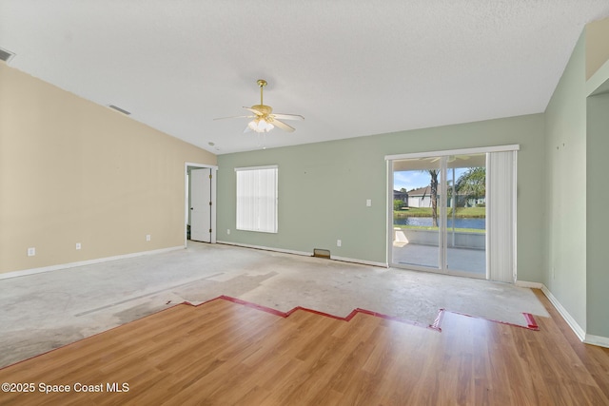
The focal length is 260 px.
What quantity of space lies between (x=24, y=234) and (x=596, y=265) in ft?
23.7

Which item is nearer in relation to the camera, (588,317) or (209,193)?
(588,317)

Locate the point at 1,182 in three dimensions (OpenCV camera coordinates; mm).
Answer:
(-4589, -317, 3982)

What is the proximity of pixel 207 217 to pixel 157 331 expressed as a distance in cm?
532

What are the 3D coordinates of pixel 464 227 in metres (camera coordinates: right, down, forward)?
(2.70, 0.42, 4.43)

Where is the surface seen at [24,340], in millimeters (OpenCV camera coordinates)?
(-2393, 1178, 2246)

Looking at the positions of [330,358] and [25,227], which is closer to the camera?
[330,358]

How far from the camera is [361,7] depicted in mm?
2227

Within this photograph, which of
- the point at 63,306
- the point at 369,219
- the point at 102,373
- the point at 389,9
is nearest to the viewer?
the point at 102,373

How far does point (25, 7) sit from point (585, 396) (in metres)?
5.75

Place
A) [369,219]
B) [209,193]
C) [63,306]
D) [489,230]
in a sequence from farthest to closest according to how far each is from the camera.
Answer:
[209,193]
[369,219]
[489,230]
[63,306]

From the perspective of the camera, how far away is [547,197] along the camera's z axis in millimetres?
3506

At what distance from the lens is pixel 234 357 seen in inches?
80.0

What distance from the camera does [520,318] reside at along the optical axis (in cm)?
277

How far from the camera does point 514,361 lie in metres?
1.99

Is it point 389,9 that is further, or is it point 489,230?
point 489,230

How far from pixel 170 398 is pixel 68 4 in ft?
12.0

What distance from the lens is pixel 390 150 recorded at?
4848mm

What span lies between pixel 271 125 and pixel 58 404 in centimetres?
296

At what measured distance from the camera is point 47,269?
441cm

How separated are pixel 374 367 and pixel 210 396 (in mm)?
1127

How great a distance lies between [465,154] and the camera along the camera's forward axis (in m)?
4.25

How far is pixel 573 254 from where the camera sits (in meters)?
2.55
